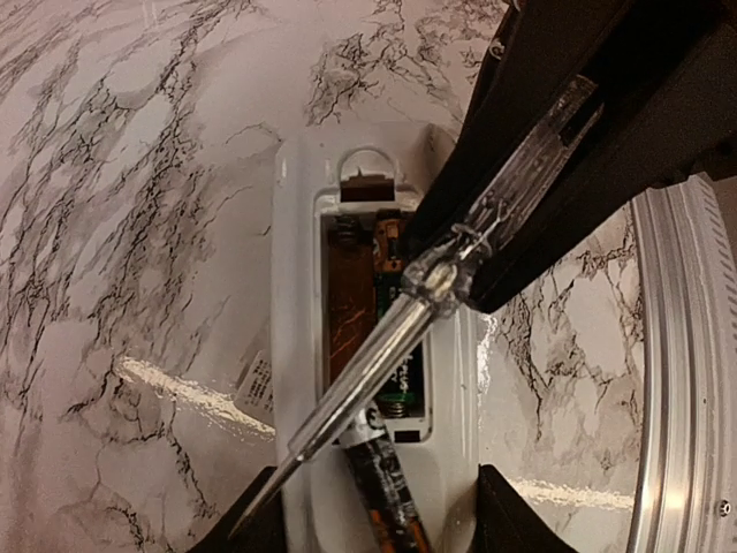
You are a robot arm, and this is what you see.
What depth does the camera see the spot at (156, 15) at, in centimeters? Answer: Depth: 22.4 centimetres.
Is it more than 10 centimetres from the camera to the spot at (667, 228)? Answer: yep
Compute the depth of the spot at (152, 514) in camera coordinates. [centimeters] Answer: The camera is 10.7 centimetres from the spot at (152, 514).
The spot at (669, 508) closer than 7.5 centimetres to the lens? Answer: nope
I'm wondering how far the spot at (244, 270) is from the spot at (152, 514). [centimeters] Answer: Just about 10.3 centimetres.
